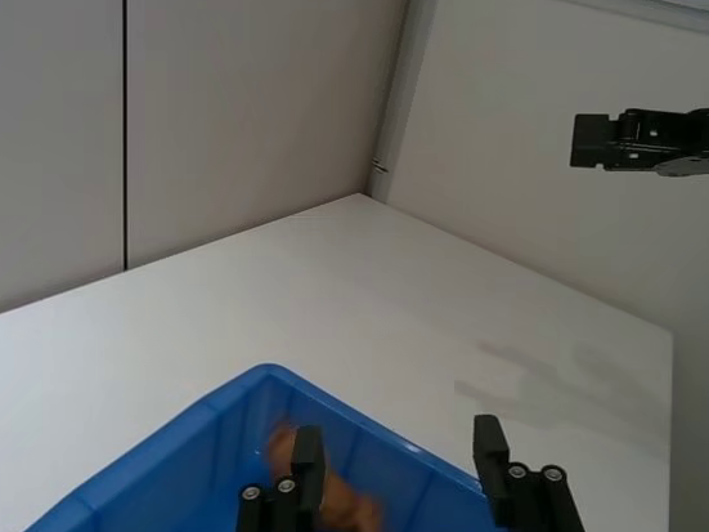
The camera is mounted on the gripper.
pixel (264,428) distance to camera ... 32 cm.
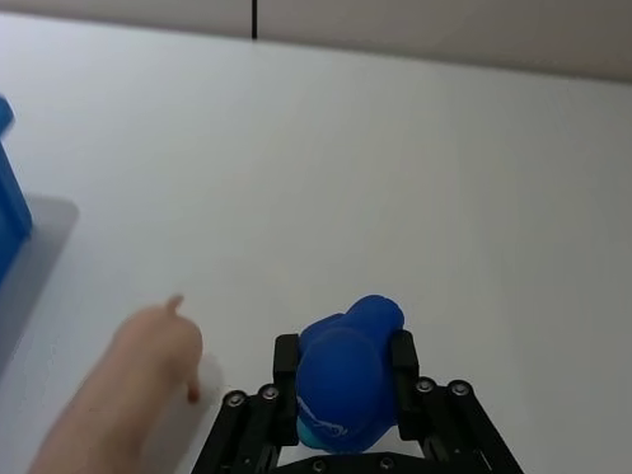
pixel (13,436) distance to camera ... 20 cm.
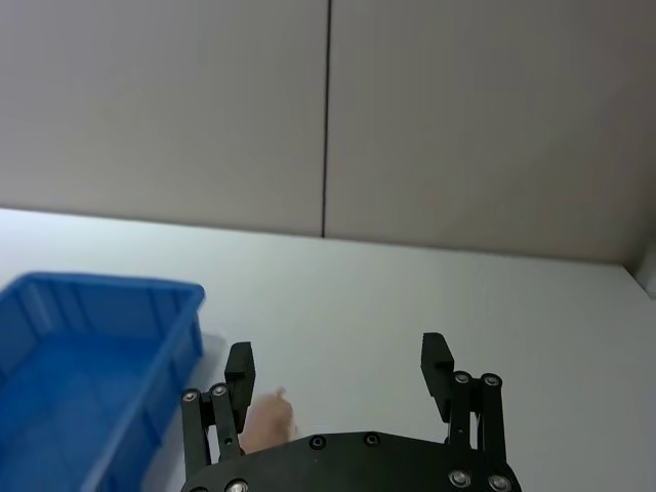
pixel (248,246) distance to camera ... 57 cm.
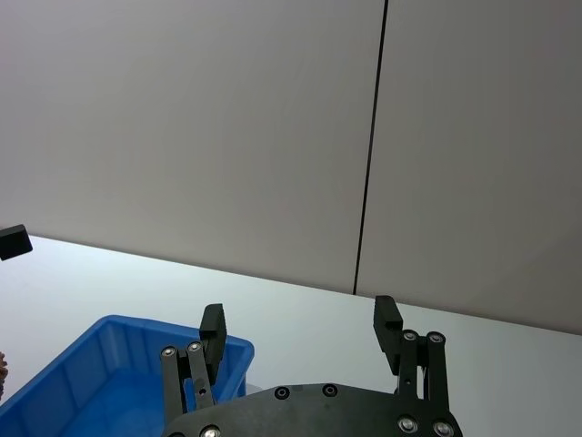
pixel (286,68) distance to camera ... 49 cm.
